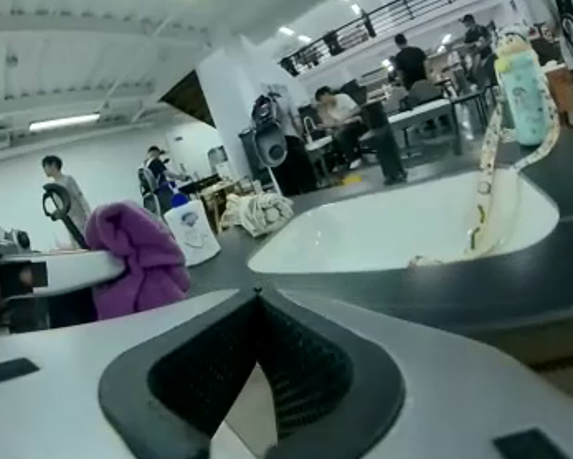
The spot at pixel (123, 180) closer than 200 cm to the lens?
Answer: no
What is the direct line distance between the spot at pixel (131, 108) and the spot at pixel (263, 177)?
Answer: 302.7 cm
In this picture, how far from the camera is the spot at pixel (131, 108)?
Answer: 383.3 cm
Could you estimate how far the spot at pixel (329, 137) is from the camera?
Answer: 300.4 cm
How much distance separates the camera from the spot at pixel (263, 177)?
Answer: 381.9 cm
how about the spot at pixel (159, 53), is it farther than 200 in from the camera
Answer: no
